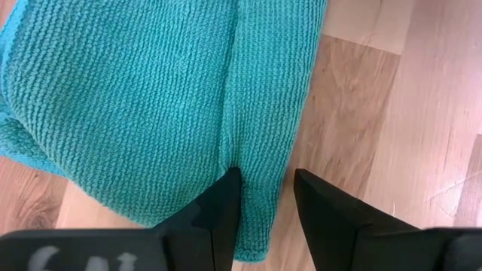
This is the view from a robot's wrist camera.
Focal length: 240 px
(1) what in-plane offset gets the end effector aligned with the teal towel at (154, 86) in the wrist cam view
Solution: left 48 mm; up 40 mm
(2) how far till the fingertips are even with the teal towel
Solution: 8 mm
